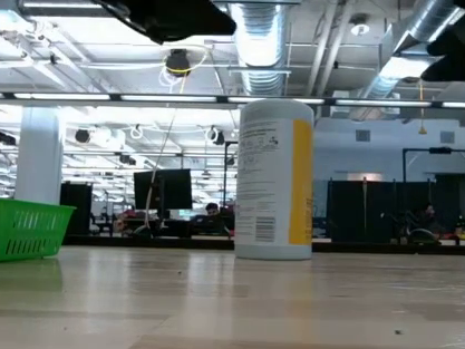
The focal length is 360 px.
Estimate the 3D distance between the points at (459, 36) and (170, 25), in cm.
30.9
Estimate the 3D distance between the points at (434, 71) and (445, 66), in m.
0.016
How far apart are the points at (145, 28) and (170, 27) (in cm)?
5.7
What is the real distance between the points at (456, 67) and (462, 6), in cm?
8.3
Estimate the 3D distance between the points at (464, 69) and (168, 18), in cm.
36.0
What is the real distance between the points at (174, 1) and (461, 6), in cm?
36.5
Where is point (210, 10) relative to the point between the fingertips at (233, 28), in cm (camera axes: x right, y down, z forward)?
-2.1, -0.9, -1.8
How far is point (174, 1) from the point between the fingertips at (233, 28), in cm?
6.1
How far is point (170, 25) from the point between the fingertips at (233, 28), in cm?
6.3
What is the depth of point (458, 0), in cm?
46.7
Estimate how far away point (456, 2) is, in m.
0.470
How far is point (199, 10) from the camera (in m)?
0.348
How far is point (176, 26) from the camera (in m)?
0.350
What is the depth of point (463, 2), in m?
0.464
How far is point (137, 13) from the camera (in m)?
0.368
